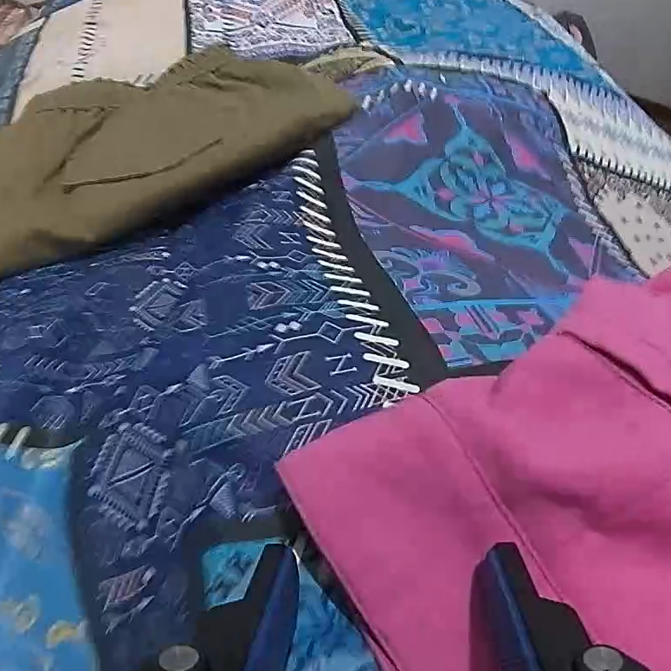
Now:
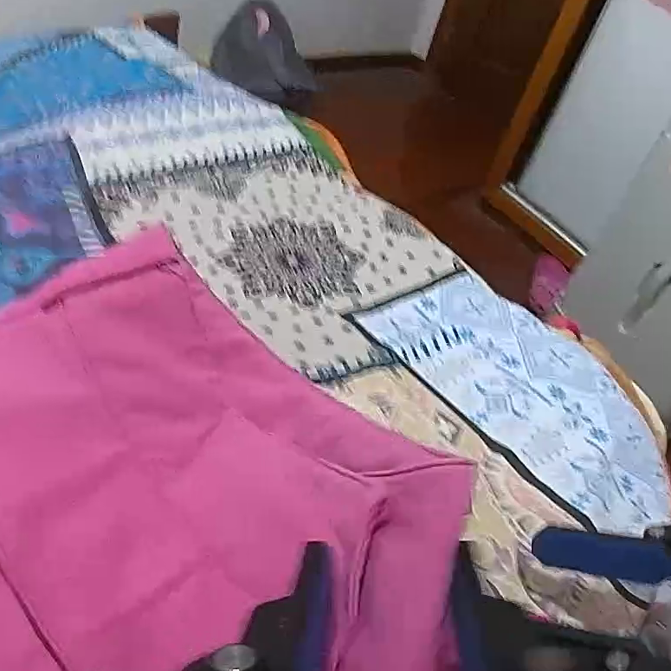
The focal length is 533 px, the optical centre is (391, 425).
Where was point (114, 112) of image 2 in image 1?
[577, 92]
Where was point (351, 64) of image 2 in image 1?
hidden
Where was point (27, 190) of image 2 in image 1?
[523, 126]
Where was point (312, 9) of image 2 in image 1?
[615, 42]
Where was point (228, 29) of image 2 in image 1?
hidden
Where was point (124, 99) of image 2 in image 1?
[580, 83]
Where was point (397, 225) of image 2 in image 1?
out of view
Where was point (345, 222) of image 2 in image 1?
out of view
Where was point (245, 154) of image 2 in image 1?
out of view
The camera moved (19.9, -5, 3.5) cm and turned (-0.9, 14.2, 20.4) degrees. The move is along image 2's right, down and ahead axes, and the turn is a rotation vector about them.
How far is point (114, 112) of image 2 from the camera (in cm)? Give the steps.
Same point in image 1: (577, 92)
Lens distortion: too large to triangulate
Depth ≈ 36.4 cm
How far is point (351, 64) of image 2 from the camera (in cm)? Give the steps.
Same point in image 1: hidden, so can't triangulate
Depth ≈ 185.5 cm
